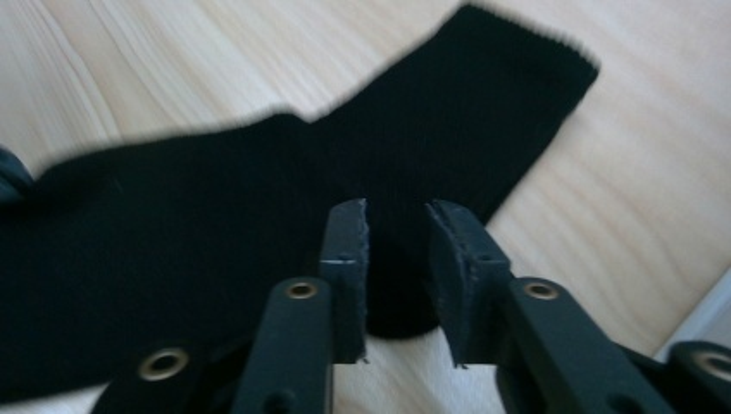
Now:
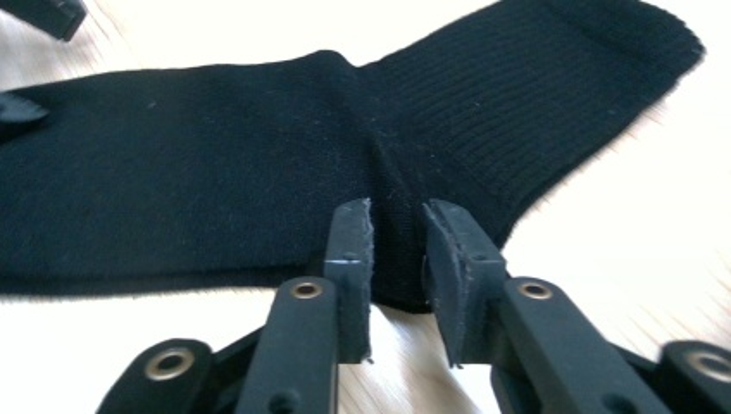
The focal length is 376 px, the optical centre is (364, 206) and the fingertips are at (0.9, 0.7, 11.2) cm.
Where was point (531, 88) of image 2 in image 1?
[467, 114]
